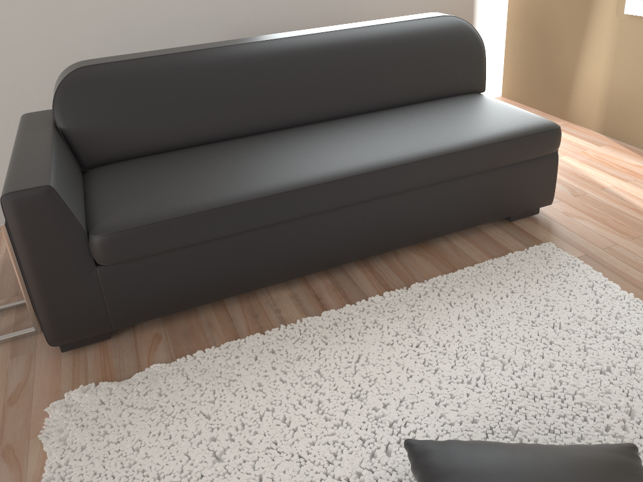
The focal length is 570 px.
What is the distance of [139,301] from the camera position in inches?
81.0

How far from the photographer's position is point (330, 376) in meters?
1.86

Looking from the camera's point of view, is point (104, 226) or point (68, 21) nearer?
point (104, 226)

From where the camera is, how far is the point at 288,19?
3388mm

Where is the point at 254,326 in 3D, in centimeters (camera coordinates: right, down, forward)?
(-24, 31, 214)

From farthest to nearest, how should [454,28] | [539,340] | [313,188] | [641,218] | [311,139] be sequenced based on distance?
[454,28] > [641,218] > [311,139] > [313,188] > [539,340]

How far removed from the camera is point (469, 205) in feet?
8.07

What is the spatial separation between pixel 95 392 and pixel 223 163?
0.93 m

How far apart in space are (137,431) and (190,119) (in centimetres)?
127

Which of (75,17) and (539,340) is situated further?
(75,17)

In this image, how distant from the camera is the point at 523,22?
3844 mm

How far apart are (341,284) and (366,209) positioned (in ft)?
1.05

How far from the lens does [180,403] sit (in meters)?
1.80

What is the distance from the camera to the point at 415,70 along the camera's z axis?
108 inches

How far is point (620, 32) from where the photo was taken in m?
3.16

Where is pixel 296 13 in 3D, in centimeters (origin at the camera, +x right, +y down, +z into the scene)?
(-15, -141, 339)

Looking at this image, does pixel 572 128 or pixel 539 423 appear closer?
pixel 539 423

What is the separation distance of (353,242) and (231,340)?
61 centimetres

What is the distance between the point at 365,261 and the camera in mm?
2458

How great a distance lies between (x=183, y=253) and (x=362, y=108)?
3.74ft

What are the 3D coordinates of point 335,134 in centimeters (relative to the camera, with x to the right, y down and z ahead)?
(6, -46, 245)

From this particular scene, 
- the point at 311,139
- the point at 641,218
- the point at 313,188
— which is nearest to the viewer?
the point at 313,188

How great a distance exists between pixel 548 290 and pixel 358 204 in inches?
30.7
